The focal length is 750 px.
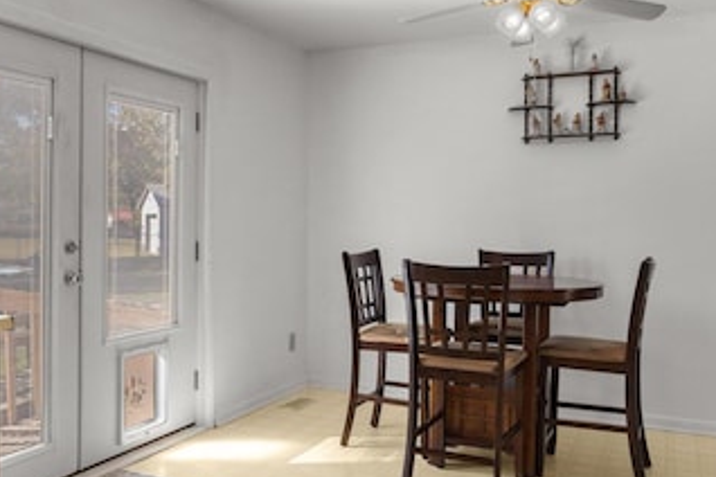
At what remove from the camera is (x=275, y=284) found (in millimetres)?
4992

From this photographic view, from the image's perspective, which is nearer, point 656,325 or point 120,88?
point 120,88

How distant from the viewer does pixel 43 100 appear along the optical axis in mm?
3216

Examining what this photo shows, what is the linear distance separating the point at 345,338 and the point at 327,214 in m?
0.88

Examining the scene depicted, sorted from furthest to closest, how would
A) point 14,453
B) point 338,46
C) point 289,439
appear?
point 338,46
point 289,439
point 14,453

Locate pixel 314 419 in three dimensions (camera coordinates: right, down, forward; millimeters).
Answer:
(-267, 1080, 4512)

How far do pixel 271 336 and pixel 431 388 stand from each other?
1494 millimetres

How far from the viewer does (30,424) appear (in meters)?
3.20

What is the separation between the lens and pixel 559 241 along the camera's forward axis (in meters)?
4.65

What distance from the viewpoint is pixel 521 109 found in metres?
4.73

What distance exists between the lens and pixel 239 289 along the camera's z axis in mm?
4601

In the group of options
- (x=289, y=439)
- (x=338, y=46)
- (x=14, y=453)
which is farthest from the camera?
(x=338, y=46)

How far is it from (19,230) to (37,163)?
30 centimetres

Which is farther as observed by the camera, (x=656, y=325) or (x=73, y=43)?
(x=656, y=325)

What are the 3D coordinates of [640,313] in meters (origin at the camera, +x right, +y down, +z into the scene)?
(1.26, 0.34, 3.41)

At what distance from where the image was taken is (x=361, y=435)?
4.17 m

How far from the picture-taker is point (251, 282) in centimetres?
472

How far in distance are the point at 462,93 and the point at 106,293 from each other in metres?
2.60

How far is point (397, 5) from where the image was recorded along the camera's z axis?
4.17 metres

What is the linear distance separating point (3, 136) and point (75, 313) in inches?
33.9

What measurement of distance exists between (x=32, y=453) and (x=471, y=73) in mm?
3360

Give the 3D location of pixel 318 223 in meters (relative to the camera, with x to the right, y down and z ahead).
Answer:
(-0.29, -0.11, 5.35)

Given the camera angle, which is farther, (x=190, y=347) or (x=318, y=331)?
(x=318, y=331)
